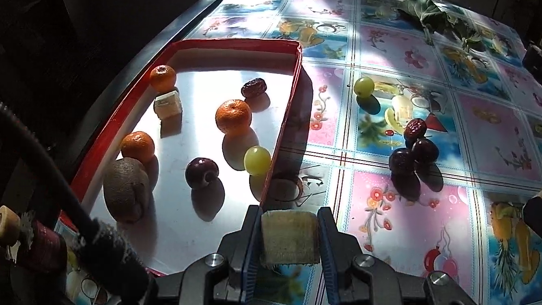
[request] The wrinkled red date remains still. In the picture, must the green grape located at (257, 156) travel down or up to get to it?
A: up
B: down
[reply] A
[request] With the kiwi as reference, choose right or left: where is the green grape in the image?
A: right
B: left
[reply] A
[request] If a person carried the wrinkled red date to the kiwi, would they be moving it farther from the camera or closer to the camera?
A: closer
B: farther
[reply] A
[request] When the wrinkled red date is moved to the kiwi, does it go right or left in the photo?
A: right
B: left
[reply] B
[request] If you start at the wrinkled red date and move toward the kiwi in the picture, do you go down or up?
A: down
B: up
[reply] A
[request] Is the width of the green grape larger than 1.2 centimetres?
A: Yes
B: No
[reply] A
